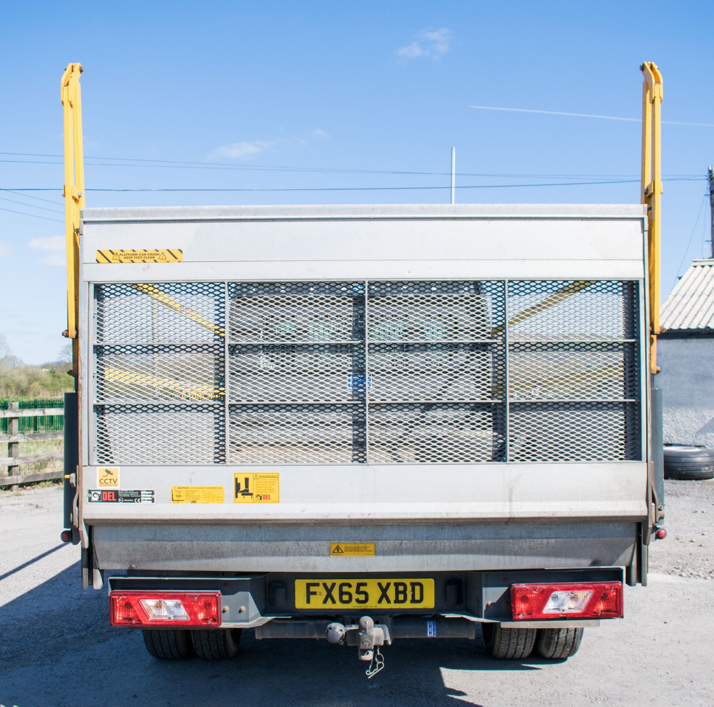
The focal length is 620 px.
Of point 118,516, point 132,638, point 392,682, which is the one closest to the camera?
point 118,516

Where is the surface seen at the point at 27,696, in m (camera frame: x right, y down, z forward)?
(-1.94, 2.02, 3.65)

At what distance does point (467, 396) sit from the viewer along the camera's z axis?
310 cm

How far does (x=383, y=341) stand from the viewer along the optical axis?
10.1 ft

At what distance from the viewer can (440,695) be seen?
3598mm

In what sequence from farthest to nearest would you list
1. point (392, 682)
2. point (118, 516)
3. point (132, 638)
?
point (132, 638) > point (392, 682) > point (118, 516)

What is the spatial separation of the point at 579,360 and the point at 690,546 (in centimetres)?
523

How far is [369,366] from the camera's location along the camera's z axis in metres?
3.09

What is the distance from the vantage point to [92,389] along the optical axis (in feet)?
10.2

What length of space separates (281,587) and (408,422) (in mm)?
1125

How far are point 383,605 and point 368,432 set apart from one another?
36.6 inches

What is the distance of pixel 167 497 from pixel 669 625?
397 cm

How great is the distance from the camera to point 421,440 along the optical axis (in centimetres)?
307

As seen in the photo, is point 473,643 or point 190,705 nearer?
point 190,705

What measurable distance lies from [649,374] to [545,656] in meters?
2.06

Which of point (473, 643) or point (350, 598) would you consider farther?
point (473, 643)

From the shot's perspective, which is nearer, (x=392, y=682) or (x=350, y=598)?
(x=350, y=598)

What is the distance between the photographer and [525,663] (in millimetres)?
4016

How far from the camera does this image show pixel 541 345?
311 centimetres

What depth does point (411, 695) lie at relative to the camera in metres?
3.61

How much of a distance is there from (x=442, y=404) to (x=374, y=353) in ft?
1.40

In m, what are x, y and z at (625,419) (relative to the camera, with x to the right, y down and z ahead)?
(1.35, 0.33, 3.11)

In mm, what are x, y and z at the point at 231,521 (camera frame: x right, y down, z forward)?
(-610, 817, 3016)
